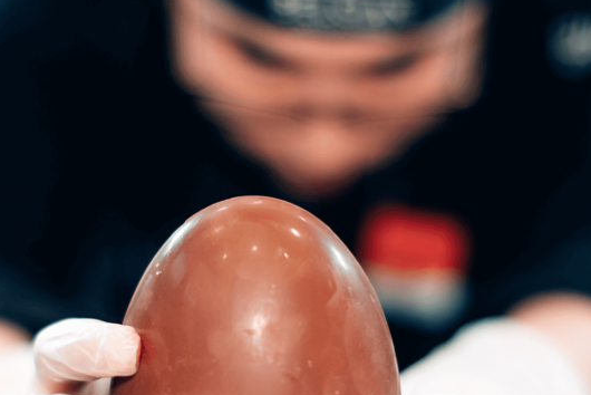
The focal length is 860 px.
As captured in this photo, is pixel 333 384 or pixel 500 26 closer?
pixel 333 384

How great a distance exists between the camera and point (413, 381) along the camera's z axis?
0.59 m

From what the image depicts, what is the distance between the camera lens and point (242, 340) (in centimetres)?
39

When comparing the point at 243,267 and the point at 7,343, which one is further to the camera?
the point at 7,343

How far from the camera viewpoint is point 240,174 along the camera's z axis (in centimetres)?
95

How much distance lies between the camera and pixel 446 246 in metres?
1.06

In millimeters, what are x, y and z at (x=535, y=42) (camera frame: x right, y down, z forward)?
(278, -178, 1035)

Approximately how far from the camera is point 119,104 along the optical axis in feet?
3.23

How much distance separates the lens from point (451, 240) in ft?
3.49

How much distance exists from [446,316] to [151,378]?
687 millimetres

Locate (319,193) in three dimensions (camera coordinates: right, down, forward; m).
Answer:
(0.03, 0.00, 0.96)

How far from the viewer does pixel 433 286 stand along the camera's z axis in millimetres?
1031

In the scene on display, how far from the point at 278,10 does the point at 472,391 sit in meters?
0.40

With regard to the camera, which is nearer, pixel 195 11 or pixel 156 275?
pixel 156 275

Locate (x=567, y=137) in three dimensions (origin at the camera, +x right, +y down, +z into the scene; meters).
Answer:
(0.30, -0.07, 0.99)

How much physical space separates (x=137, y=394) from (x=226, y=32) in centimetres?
50

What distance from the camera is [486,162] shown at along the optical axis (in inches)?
41.8

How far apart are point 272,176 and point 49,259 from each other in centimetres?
27

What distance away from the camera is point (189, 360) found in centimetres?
39

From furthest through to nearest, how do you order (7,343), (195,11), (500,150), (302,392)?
(500,150) → (195,11) → (7,343) → (302,392)

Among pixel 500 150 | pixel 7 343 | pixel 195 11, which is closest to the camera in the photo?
pixel 7 343

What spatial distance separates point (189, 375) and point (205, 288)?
4 centimetres

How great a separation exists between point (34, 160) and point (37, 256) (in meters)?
0.11
